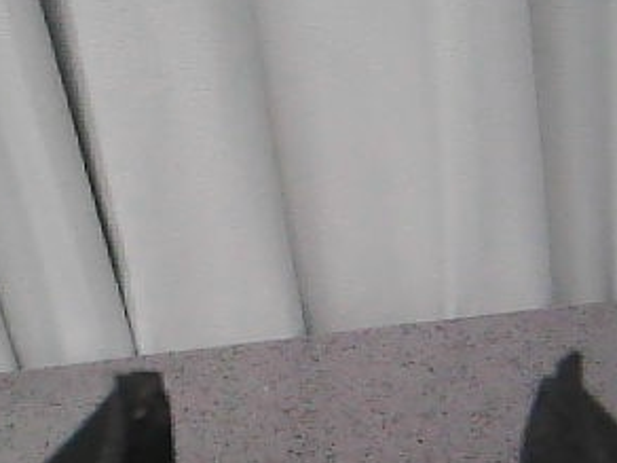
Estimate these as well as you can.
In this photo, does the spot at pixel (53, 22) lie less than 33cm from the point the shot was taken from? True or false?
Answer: False
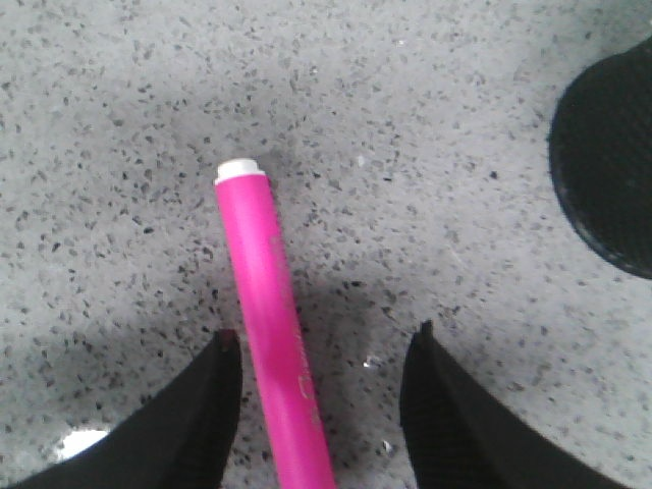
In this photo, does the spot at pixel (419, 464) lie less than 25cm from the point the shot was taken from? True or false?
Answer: True
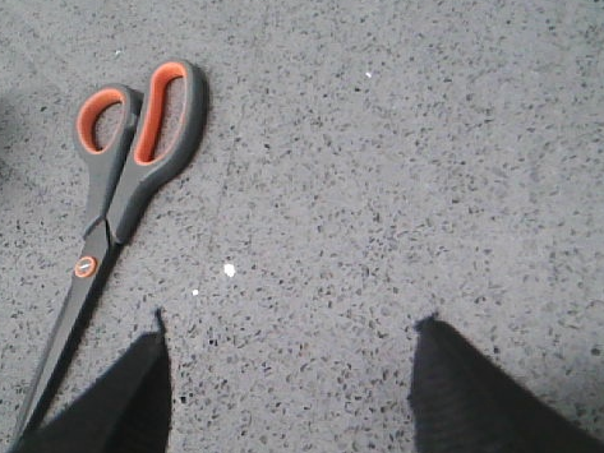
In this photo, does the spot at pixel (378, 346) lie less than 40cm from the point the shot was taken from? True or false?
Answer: True
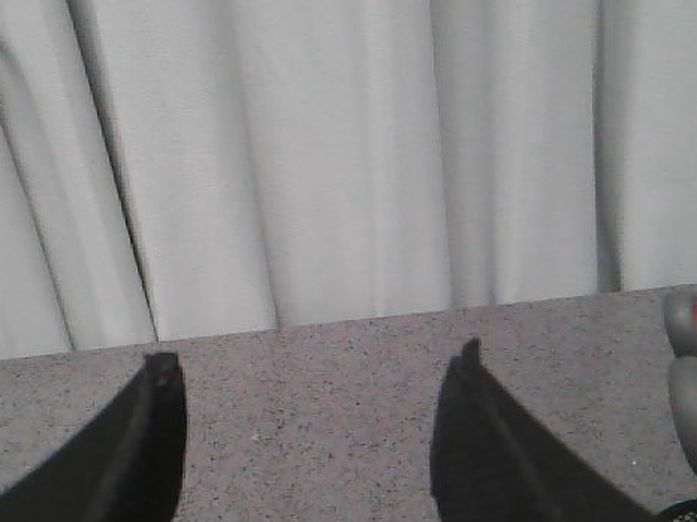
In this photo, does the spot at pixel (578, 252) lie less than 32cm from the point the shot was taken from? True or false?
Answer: False
